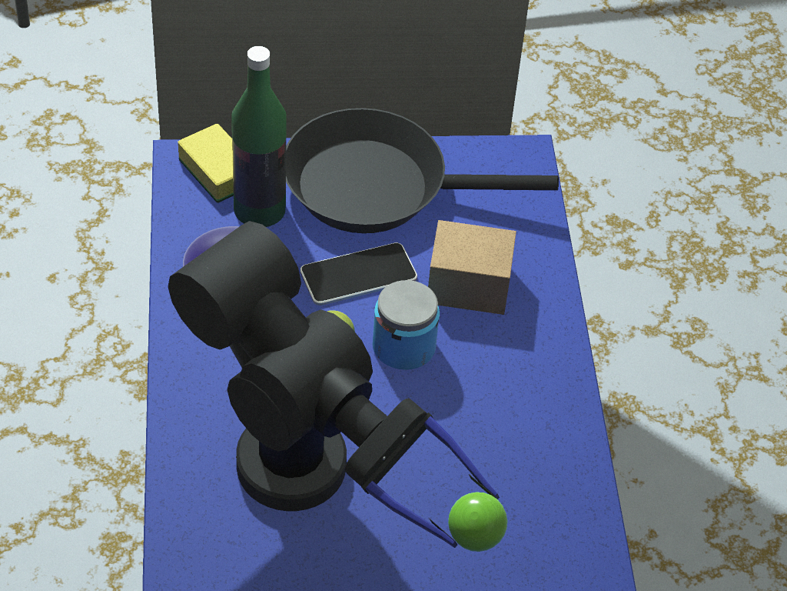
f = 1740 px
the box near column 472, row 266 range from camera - 2.39 m
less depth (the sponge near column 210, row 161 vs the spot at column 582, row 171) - The sponge near column 210, row 161
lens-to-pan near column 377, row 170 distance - 2.61 m
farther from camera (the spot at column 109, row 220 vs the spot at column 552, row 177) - The spot at column 109, row 220
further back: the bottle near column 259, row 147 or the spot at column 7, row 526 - The spot at column 7, row 526
